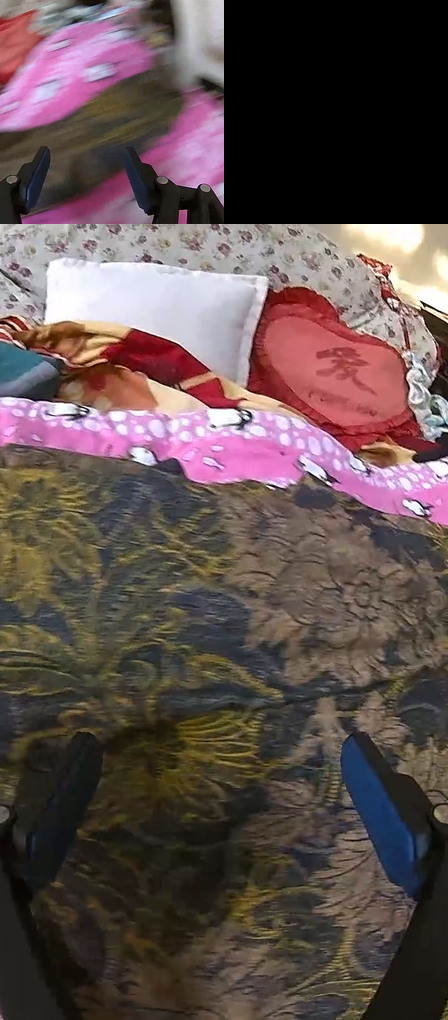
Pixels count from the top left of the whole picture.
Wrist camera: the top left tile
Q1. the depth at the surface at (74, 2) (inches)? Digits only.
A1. 26.8

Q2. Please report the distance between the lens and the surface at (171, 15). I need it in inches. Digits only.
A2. 18.4

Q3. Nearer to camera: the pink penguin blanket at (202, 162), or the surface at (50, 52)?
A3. pink penguin blanket at (202, 162)

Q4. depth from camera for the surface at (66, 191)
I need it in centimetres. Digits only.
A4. 16.1

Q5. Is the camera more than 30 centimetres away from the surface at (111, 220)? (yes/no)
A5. No

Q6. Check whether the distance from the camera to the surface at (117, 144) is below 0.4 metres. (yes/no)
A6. Yes

